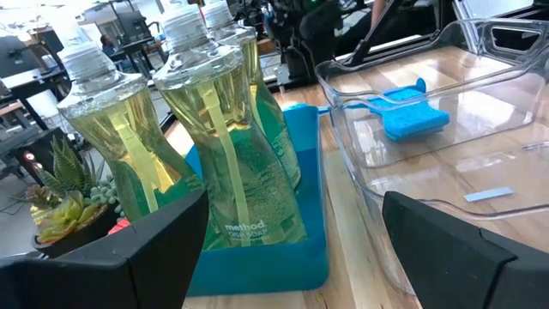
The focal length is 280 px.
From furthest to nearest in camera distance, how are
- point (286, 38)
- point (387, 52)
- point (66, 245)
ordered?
point (387, 52) → point (286, 38) → point (66, 245)

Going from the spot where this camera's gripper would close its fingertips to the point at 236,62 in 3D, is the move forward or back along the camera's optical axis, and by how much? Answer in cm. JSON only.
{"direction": "forward", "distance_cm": 6.7}

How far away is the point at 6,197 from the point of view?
3.09 meters

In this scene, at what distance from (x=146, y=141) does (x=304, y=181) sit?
223 millimetres

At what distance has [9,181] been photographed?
131.92 inches

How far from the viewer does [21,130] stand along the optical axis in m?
3.23

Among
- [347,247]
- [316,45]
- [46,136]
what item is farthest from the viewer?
[46,136]

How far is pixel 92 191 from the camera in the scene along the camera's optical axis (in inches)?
14.00

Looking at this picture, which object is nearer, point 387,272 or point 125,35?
point 387,272

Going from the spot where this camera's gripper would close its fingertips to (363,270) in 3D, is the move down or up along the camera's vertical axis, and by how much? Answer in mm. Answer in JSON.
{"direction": "down", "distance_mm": 82}

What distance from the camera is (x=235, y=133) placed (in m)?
0.20

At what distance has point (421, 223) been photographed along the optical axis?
8.5 cm

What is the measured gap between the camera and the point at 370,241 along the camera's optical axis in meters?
0.27

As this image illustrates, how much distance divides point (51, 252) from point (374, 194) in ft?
1.21

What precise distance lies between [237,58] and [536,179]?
0.31 metres

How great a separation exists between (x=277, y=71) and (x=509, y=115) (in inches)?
22.78

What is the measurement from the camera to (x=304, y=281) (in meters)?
0.24

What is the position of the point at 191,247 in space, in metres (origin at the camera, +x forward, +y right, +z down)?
(0.088, -0.027, 0.029)

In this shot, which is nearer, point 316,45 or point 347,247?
point 347,247

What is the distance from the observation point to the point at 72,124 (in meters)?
0.19

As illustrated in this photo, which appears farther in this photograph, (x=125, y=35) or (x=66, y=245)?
(x=125, y=35)

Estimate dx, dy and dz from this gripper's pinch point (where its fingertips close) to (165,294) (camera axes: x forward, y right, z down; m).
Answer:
(-0.037, -0.039, 0.017)

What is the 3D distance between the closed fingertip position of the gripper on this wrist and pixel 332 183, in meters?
0.26

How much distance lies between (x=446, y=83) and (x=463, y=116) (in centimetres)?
14.2

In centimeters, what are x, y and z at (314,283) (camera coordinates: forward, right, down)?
(24.1, 3.3, 11.0)

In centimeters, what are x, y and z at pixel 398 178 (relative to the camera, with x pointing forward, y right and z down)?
(33.0, 14.5, 2.5)

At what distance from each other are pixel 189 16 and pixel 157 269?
0.499 feet
